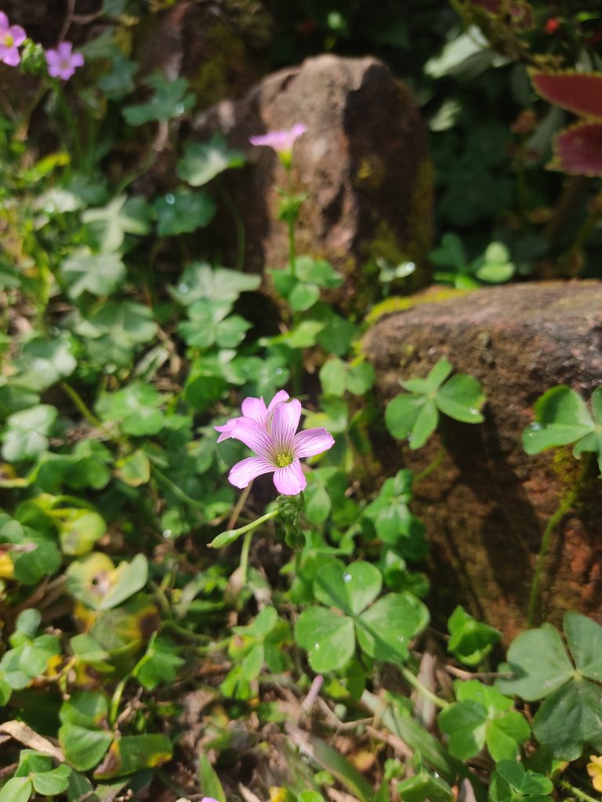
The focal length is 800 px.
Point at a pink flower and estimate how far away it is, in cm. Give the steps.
Position in the image: (277, 448)
Opposite edges: (228, 476), (324, 428)
Apparent size = sqrt((324 - 228)^2 + (476 - 428)^2) = 107 px
True size ≈ 3.3 cm
Depth = focal length * true size / apparent size = 800 * 3.3 / 107 = 24.7 cm
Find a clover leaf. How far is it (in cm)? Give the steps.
Position in the image: (357, 617)
Opposite edges: (297, 621), (427, 614)
Apparent size = sqrt((427 - 297)^2 + (621 - 614)^2) = 130 px
True size ≈ 4.5 cm
Depth = focal length * true size / apparent size = 800 * 4.5 / 130 = 27.7 cm
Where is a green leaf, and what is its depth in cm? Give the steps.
Position in the image: (212, 284)
Opposite edges: (169, 288), (260, 281)
Apparent size = sqrt((260 - 169)^2 + (288 - 281)^2) = 91 px
True size ≈ 4.4 cm
Depth = focal length * true size / apparent size = 800 * 4.4 / 91 = 38.7 cm
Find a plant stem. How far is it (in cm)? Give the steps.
Position in the image: (547, 536)
Opposite edges: (527, 623), (588, 454)
Apparent size = sqrt((588 - 527)^2 + (623 - 454)^2) = 180 px
True size ≈ 6.3 cm
Depth = focal length * true size / apparent size = 800 * 6.3 / 180 = 28.0 cm
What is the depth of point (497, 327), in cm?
29.7
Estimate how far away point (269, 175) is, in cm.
39.8
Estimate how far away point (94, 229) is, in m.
0.39
